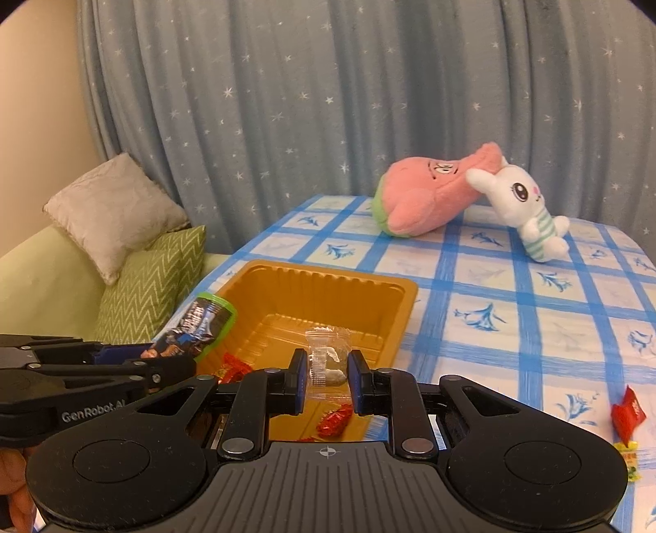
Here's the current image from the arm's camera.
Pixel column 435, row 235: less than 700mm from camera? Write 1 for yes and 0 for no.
1
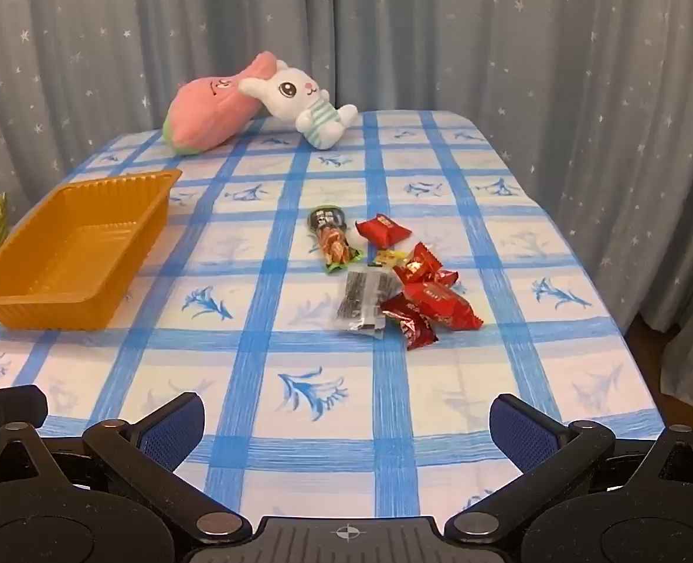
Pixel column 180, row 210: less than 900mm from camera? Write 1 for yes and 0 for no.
1
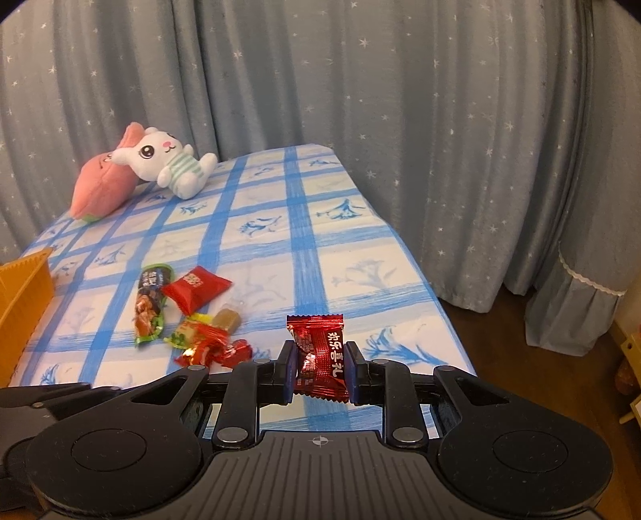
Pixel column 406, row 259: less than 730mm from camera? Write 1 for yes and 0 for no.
1
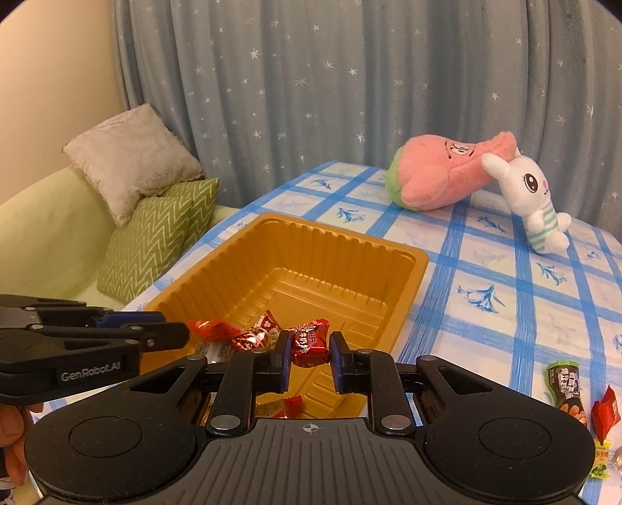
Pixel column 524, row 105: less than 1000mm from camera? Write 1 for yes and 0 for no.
1
